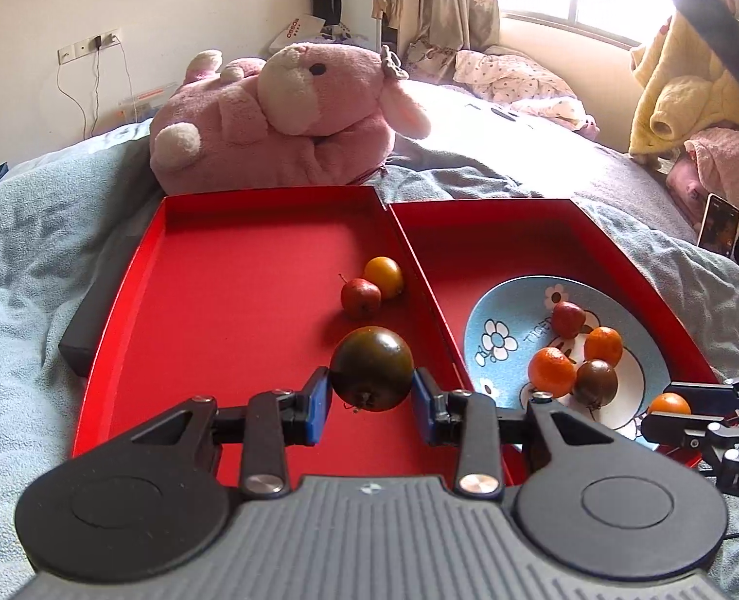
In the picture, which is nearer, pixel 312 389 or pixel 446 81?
pixel 312 389

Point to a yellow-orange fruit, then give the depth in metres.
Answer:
(383, 277), 0.293 metres

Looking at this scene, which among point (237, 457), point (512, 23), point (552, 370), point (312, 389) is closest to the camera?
point (312, 389)

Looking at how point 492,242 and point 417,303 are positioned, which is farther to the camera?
point 492,242

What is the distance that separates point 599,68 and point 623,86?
0.533 ft

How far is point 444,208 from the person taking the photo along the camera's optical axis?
14.36 inches

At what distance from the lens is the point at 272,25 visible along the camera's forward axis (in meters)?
1.73

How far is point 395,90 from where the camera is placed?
42.8cm

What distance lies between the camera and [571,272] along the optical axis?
1.186ft

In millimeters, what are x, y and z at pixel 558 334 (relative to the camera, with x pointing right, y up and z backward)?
(176, -33, -307)

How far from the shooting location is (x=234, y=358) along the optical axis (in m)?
0.25

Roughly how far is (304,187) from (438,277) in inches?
6.88

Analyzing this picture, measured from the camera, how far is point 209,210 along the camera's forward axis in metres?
0.37

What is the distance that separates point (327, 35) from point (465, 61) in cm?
95.7

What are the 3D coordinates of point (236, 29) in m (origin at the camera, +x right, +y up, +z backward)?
(-0.782, 1.564, -1.577)

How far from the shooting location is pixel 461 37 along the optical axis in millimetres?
1646

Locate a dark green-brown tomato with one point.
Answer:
[372, 368]

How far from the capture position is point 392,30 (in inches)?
69.19

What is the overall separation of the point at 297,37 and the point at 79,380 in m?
2.38

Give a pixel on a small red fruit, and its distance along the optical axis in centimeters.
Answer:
(360, 298), 27.6 centimeters
